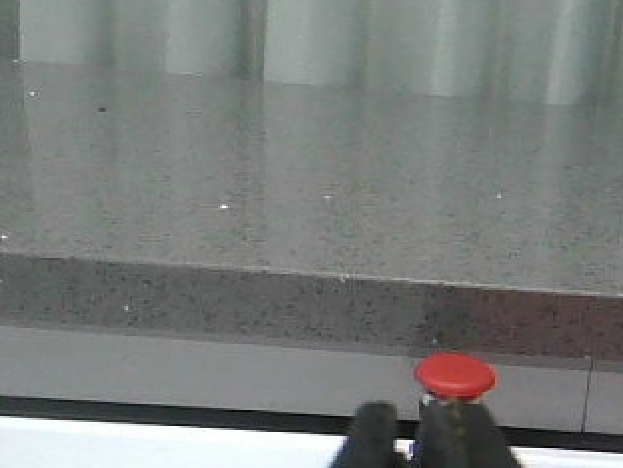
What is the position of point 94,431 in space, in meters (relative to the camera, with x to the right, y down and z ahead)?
(-0.118, 0.108, 0.555)

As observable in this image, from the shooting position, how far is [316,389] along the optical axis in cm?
55.7

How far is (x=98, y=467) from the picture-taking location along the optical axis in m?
0.519

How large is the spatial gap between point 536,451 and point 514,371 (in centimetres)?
4.8

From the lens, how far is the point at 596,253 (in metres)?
0.578

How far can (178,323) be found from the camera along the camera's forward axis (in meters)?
0.544

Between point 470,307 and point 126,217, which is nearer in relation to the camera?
point 470,307

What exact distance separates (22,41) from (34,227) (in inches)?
25.43

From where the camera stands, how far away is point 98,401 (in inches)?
22.69

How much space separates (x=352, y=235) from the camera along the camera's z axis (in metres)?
0.594

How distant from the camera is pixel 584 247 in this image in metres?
0.590

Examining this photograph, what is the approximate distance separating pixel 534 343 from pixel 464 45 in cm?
61.9

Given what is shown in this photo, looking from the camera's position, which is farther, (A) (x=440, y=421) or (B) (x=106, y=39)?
(B) (x=106, y=39)

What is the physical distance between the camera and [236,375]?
55.9 cm

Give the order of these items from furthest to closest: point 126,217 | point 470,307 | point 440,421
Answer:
point 126,217, point 470,307, point 440,421

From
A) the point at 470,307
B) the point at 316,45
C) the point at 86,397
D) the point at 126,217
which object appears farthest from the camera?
the point at 316,45

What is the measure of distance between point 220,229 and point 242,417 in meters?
0.112

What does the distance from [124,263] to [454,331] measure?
0.590 ft

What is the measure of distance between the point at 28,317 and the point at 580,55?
0.701 meters

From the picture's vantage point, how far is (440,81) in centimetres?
109.7

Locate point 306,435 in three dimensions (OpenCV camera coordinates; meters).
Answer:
(-0.003, 0.113, 0.555)

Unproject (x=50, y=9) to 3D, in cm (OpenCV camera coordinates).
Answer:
(-28.7, -25.0, 114.4)

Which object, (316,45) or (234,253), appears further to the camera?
(316,45)
